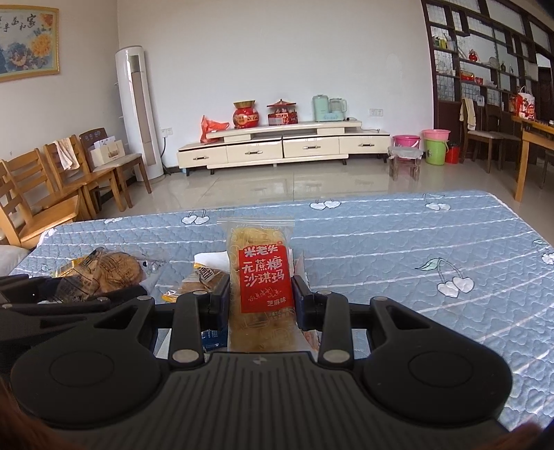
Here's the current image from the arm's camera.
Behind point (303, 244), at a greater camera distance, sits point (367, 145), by 6.4 feet.
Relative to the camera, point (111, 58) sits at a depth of 7.0 feet.
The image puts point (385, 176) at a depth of 6.9 feet.
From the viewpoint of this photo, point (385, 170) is 7.3 feet away.
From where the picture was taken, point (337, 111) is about 7.9 feet away.
